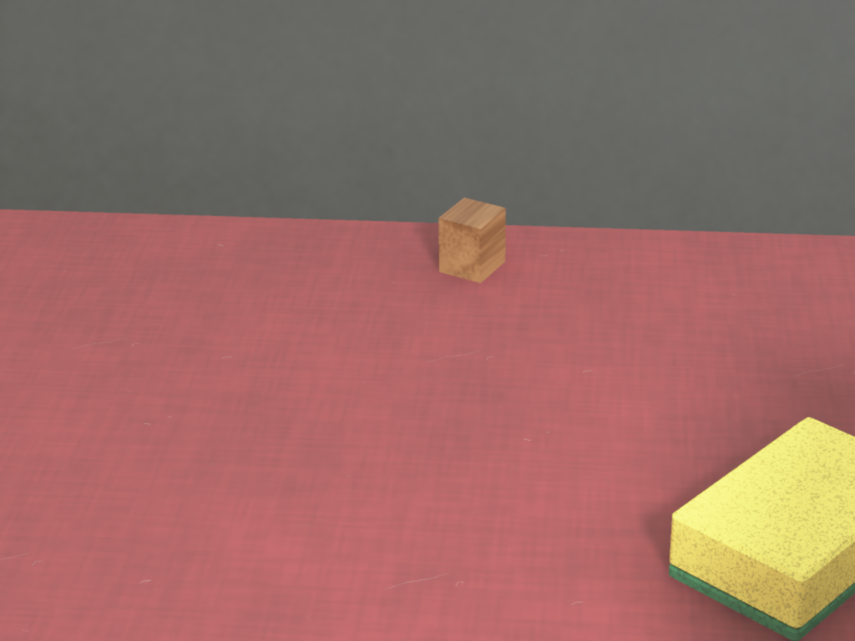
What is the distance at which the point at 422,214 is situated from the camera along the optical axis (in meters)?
1.387

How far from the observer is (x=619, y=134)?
4.393ft

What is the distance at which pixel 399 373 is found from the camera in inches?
37.79

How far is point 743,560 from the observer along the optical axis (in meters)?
0.775

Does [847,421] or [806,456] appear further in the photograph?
[847,421]

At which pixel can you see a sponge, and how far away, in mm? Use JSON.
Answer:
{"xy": [776, 532], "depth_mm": 782}

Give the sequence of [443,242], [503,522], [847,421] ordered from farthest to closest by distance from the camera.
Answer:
[443,242] > [847,421] > [503,522]

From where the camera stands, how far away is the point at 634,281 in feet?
3.410

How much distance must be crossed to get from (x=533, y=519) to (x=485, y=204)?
0.254 metres

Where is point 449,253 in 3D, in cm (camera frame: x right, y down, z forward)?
(1.2, -3.8, 104.3)

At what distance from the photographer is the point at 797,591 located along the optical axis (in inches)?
29.91

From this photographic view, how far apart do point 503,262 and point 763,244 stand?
0.151 m

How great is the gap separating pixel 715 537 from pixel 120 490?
28.1 centimetres

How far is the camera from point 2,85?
4.486 ft

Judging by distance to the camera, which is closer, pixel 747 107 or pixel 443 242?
pixel 443 242

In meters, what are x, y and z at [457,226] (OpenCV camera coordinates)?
(0.017, -0.052, 1.031)

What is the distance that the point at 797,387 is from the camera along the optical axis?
0.942 metres

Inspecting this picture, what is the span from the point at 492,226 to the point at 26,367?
0.868 ft
